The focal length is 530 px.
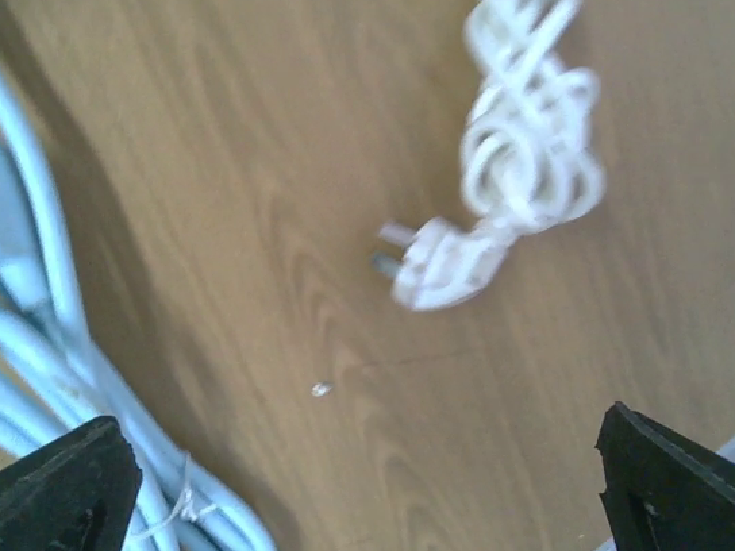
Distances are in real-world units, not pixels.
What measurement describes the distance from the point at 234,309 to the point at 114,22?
0.104m

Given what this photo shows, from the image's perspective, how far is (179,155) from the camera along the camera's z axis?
18.1cm

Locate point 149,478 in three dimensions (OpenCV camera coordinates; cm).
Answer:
(-7.0, 6.5, 16.9)

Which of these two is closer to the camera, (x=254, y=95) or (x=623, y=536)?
(x=623, y=536)

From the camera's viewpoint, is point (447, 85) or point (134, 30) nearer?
point (134, 30)

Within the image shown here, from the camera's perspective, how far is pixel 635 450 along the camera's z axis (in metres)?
0.083

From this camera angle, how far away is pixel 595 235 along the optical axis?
0.253 metres

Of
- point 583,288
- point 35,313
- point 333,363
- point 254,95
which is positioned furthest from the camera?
point 583,288

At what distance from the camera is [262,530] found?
0.195 meters

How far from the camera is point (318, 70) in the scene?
0.195 m

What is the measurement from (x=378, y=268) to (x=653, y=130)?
16.1cm

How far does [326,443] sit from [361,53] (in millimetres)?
154

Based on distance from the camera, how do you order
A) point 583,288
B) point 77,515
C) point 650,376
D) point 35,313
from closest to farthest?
point 77,515, point 35,313, point 583,288, point 650,376

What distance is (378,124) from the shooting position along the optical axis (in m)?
0.206

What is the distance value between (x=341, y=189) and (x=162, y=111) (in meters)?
0.069

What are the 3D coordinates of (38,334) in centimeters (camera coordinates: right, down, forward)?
(-9.3, 1.7, 14.8)

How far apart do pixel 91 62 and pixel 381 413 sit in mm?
168

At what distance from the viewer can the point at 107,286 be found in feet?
0.583

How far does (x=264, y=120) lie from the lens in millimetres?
190

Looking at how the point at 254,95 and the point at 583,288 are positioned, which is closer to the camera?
the point at 254,95

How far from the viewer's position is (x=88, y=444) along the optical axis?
3.13 inches

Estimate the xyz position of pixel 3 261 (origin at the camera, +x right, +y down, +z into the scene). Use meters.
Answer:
(-0.100, -0.004, 0.144)

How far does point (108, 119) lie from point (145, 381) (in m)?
0.090
